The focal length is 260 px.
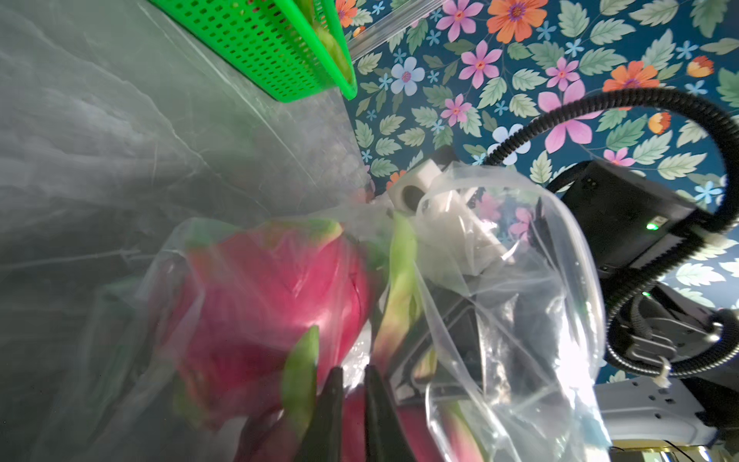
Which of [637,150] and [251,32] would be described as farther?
[637,150]

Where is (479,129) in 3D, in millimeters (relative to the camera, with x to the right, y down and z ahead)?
(311, -244, 655)

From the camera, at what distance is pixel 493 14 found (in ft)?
2.014

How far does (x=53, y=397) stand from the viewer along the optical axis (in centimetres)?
10.1

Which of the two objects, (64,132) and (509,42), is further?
(509,42)

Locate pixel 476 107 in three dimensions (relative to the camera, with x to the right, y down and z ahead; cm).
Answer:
(30.1, -29.5, 65.1)

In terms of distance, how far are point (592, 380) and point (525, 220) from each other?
7.9cm

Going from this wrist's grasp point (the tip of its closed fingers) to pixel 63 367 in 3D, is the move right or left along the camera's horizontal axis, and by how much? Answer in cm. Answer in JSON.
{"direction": "left", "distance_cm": 12.1}

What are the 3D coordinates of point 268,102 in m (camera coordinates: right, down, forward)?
(-0.113, -0.155, 0.327)

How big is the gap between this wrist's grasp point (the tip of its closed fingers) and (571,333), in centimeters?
10.7

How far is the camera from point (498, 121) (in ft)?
2.096

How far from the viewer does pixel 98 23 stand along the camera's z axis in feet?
0.527

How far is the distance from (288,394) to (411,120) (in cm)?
72.1

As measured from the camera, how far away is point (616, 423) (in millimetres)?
300

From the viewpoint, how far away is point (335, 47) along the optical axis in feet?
1.106

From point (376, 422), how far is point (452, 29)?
2.671 feet

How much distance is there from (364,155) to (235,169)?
0.569 m

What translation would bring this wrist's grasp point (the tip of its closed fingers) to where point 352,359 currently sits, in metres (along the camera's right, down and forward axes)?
(-0.002, 0.003, 0.021)

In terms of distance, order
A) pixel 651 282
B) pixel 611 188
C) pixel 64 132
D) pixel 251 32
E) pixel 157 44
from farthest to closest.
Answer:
pixel 251 32 → pixel 157 44 → pixel 651 282 → pixel 611 188 → pixel 64 132

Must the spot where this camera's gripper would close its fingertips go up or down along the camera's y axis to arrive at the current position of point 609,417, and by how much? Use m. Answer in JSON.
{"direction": "down", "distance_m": 0.155}

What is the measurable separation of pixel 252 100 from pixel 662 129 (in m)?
0.805

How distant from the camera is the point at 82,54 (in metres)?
0.147

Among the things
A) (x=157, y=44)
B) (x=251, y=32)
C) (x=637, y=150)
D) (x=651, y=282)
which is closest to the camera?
(x=651, y=282)

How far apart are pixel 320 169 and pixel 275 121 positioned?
9.9 cm

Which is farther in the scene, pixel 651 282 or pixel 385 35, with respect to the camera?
pixel 385 35

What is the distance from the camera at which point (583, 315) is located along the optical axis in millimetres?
123

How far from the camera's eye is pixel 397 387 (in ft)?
0.371
